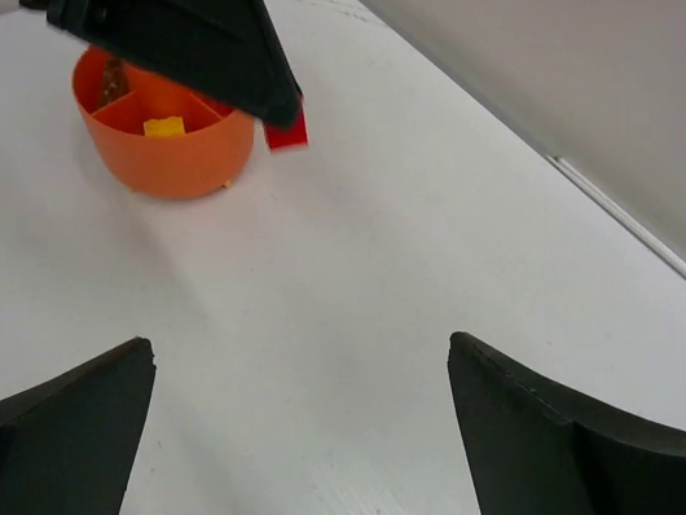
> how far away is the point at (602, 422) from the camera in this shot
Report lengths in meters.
0.082 m
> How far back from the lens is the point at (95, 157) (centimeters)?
48.9 cm
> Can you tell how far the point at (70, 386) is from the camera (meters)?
0.100 m
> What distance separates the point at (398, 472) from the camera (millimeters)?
368 mm
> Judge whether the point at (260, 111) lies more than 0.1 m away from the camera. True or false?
True
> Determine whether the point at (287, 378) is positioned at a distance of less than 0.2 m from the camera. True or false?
False
